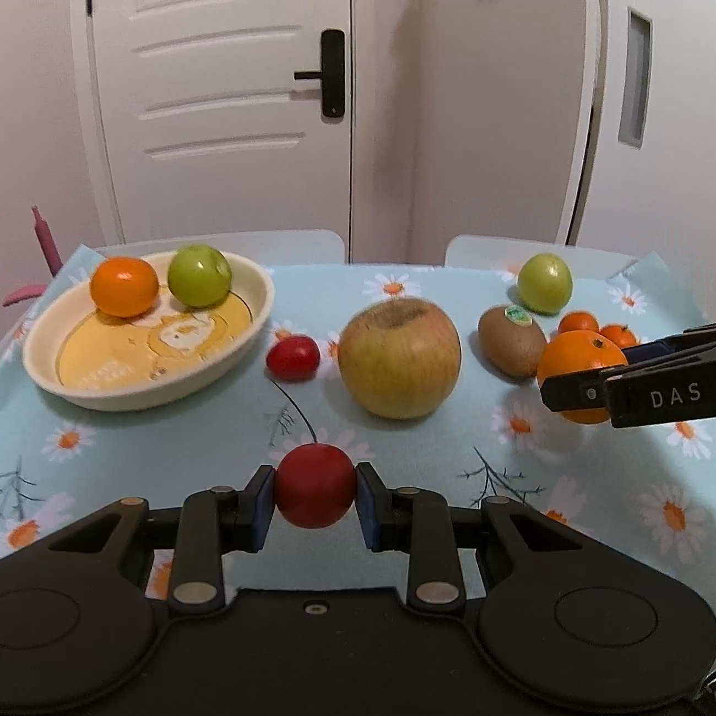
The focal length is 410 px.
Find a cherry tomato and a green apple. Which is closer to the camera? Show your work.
Cherry tomato: at (314, 488), depth ≈ 13.6 cm
Green apple: at (200, 274), depth ≈ 30.4 cm
Depths: 13.6 < 30.4
Answer: cherry tomato
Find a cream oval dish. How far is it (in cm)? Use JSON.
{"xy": [99, 361], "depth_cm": 28.3}
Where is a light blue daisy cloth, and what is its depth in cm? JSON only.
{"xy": [29, 463], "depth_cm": 21.5}
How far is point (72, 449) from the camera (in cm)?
22.6
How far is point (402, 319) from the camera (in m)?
0.218
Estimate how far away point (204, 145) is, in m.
1.039
